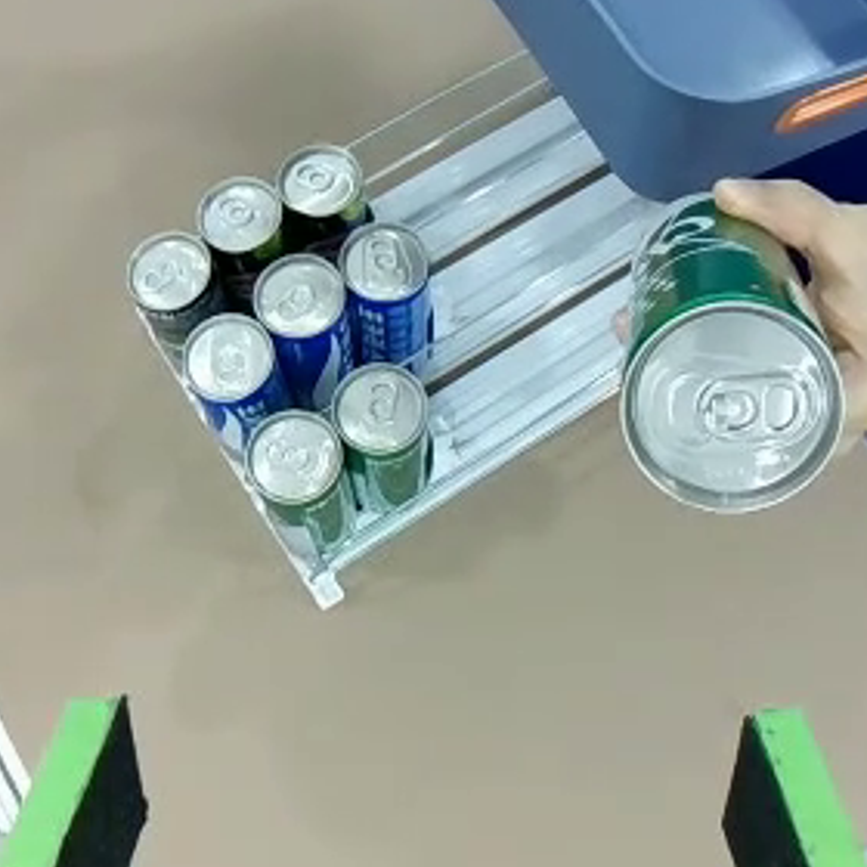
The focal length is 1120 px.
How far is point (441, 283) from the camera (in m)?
0.774
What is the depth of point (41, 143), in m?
0.829
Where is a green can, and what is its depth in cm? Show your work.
Location: (298, 447)
Endpoints: (265, 503), (342, 464)
Apparent size = √((342 − 265)² + (503 − 464)²) = 86 px
Physical size ≈ 4.6 cm
Distance = focal length × physical size ÷ apparent size = 1120 × 4.6 ÷ 86 = 59.9 cm
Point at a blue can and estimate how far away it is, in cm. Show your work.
Location: (388, 270)
Endpoints: (350, 299), (427, 293)
Apparent size = √((427 − 350)² + (299 − 293)²) = 77 px
Physical size ≈ 4.4 cm
Distance = focal length × physical size ÷ apparent size = 1120 × 4.4 ÷ 77 = 64.0 cm
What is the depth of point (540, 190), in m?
0.799
